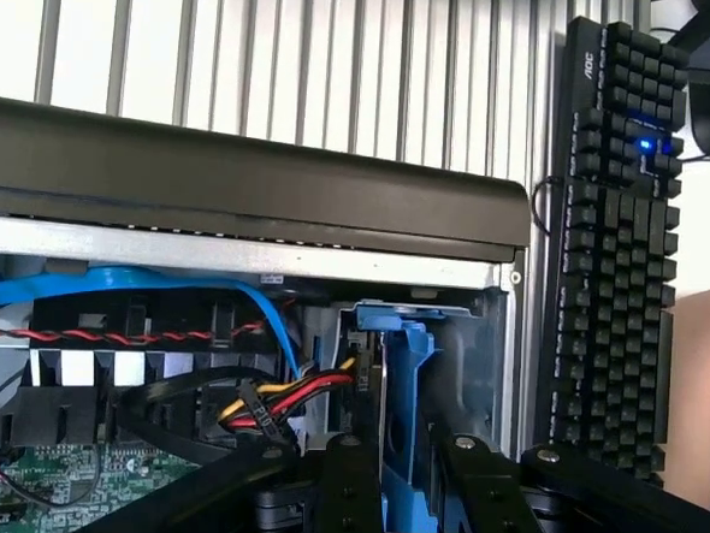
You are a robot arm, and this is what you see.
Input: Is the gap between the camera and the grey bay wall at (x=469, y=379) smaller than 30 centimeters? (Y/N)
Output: Y
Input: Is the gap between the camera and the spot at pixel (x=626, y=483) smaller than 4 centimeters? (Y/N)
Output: N
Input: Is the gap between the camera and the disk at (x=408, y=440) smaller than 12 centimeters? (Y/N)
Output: N
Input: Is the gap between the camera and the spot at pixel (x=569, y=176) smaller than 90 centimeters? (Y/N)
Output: Y
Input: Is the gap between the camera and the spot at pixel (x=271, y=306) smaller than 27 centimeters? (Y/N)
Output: Y
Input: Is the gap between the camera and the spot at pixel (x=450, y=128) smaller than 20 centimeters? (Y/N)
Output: N
